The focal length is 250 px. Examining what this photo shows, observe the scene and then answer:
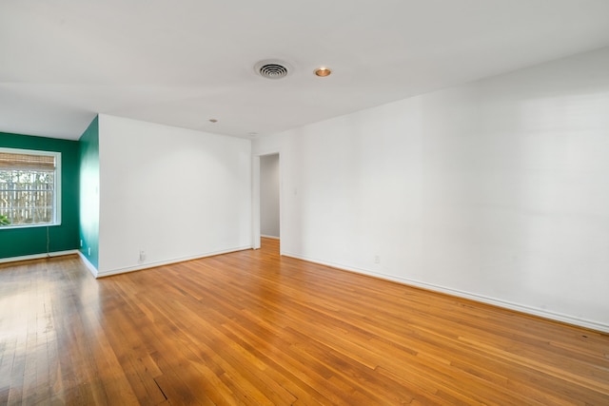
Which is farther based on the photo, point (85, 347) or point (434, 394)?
point (85, 347)

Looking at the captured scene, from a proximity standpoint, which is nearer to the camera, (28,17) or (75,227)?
(28,17)

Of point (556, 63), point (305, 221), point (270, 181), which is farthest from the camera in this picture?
point (270, 181)

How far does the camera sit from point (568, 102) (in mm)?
2422

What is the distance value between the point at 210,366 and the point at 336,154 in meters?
3.46

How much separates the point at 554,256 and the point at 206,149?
5504 millimetres

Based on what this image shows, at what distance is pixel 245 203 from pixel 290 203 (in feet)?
4.29

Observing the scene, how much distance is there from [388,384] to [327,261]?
2850mm

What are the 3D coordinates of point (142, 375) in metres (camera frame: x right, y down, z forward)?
(-1.15, 1.22, 1.77)

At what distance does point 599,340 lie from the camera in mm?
2154

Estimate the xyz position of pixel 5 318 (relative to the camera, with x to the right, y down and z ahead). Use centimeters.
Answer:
(-317, 122, 264)

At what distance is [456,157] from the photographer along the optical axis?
306 centimetres

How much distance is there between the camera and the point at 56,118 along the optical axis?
13.3 feet

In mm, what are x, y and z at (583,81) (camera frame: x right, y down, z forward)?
(2636, -1150, 2355)

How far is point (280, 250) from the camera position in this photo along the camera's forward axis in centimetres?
546

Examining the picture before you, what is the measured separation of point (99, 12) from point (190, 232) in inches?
150

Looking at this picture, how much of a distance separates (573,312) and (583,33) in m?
2.49

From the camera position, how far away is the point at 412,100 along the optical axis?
3402 mm

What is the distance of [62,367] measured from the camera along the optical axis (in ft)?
6.12

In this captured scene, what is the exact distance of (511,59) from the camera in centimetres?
245

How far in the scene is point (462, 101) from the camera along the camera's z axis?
2992 mm

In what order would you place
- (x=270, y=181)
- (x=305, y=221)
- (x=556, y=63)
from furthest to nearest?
(x=270, y=181), (x=305, y=221), (x=556, y=63)

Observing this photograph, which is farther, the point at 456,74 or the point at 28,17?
the point at 456,74
